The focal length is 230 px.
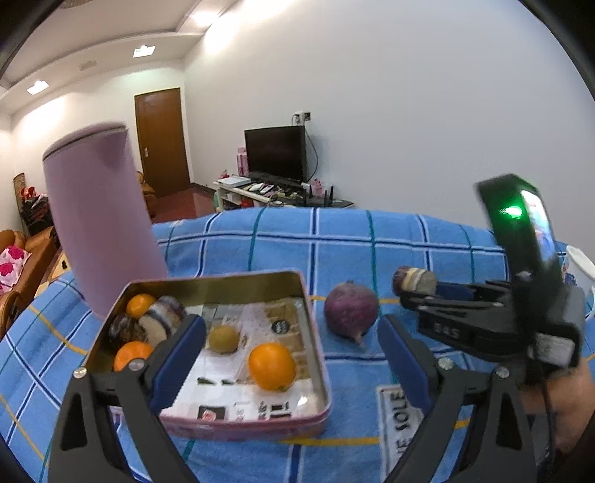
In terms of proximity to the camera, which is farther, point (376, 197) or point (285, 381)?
point (376, 197)

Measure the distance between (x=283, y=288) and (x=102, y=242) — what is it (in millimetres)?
212

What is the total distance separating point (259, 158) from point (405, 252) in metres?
1.950

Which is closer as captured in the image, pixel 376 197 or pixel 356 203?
pixel 376 197

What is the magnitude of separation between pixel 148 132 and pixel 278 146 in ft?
10.104

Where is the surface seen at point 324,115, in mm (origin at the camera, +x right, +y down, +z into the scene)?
(243, -1019, 1438)

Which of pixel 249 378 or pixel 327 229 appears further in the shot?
pixel 327 229

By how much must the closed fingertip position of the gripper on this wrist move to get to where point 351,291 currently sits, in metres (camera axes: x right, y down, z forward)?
(0.055, -0.001, 0.071)

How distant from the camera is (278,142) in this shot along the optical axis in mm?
1704

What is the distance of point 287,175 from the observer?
1780mm

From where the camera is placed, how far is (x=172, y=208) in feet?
10.255

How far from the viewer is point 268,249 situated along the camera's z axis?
11.63 inches

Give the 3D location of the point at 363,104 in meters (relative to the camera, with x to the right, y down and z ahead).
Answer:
(0.460, -0.969, 1.183)

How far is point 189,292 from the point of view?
234 millimetres

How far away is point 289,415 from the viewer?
0.140 metres

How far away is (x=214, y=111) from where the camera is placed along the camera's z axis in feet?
8.374

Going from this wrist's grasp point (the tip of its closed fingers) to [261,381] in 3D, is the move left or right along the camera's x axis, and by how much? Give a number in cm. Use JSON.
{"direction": "left", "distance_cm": 2.2}

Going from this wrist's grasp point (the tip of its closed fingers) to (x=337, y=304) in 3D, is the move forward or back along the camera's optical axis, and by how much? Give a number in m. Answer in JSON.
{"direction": "forward", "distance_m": 0.070}

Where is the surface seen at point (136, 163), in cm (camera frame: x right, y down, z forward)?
(-276.0, -162.4, 312.7)

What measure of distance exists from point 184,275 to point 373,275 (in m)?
0.262

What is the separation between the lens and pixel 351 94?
3.953ft

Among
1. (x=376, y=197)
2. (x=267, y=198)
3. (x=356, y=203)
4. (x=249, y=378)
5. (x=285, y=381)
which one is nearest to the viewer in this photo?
(x=285, y=381)

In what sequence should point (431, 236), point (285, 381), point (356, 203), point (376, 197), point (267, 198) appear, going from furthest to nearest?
1. point (267, 198)
2. point (356, 203)
3. point (376, 197)
4. point (431, 236)
5. point (285, 381)

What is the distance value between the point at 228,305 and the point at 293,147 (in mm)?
1625

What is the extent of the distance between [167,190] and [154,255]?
14.022ft

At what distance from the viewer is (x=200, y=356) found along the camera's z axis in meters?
0.188

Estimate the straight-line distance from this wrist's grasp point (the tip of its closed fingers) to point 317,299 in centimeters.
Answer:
13.1
